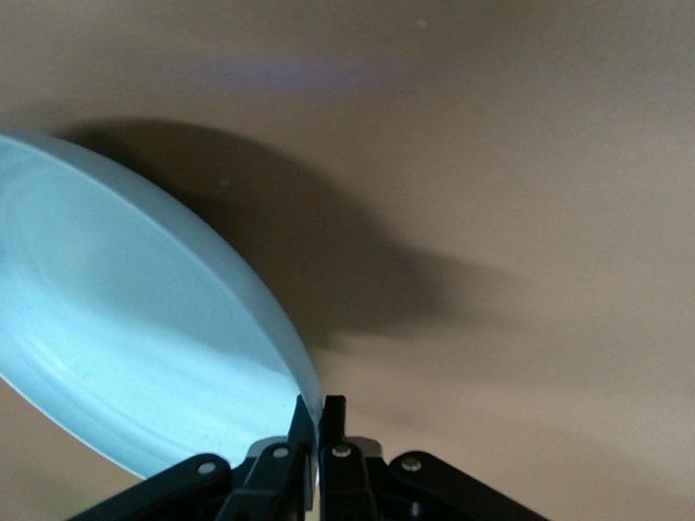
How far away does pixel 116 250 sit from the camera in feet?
0.494

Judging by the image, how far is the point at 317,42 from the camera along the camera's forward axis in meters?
0.121

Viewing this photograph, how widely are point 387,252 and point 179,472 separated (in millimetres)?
98

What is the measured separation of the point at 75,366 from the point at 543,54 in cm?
22.6

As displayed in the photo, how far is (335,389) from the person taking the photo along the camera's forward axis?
0.731ft

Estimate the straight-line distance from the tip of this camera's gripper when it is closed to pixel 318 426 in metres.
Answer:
0.027

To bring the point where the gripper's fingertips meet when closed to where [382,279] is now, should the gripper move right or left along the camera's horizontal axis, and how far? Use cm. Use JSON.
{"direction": "right", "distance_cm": 2.4}

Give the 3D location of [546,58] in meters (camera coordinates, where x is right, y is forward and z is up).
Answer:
(0.052, 0.109, 0.054)

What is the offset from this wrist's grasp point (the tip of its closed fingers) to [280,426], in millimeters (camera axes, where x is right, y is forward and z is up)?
(-19, 14, -10)

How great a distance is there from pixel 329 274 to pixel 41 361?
142 mm

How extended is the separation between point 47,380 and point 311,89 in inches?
7.27

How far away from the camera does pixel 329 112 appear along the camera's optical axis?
0.133m

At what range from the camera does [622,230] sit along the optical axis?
0.437 feet

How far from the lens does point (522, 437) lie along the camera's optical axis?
21.2cm

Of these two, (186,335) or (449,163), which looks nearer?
(449,163)

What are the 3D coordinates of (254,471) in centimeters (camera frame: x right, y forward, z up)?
(-2.5, 10.8, -5.4)

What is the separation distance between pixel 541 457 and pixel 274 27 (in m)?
0.231

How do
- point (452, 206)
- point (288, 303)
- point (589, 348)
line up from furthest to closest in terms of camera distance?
1. point (288, 303)
2. point (589, 348)
3. point (452, 206)

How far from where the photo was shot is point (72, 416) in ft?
0.675

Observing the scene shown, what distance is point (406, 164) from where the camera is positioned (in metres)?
0.137

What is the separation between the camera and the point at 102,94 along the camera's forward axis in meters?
0.148

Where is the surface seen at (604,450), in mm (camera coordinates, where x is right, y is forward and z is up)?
(124, 203, -92)

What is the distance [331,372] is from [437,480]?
4.63 inches

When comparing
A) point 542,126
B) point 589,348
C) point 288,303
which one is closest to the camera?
point 542,126

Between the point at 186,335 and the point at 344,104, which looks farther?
the point at 186,335

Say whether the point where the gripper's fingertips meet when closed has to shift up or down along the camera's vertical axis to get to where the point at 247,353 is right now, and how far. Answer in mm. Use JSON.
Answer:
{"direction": "up", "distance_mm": 24}

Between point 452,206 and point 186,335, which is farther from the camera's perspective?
point 186,335
